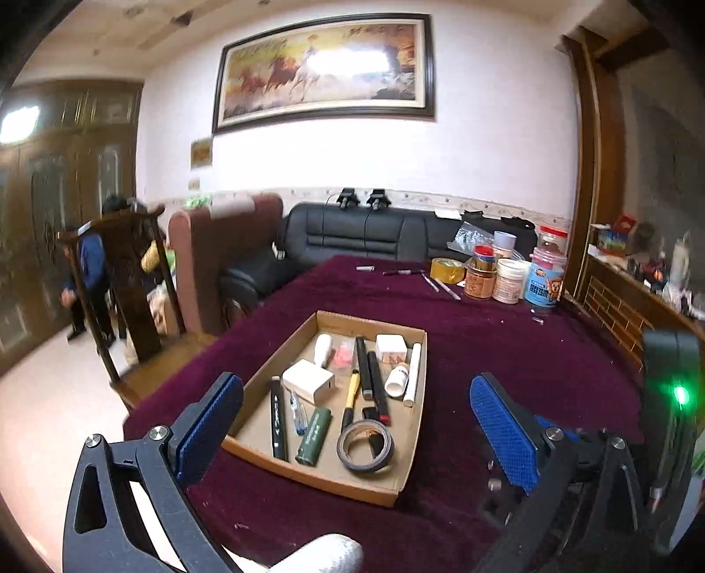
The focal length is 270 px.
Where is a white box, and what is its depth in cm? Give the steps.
Position in the image: (304, 378)
Edge pixels: (286, 369), (328, 391)
Span in pixels = √((328 - 286)² + (391 - 369)²) = 47 px
Actual span ≈ 6.4 cm
Distance from the camera = focal length × actual span / span in pixels = 270 × 6.4 / 47 = 36.8 cm
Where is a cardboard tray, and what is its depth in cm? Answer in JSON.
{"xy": [246, 432], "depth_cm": 27.6}
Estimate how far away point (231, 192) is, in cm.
211.6
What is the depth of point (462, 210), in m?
1.772
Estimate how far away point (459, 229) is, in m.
1.635
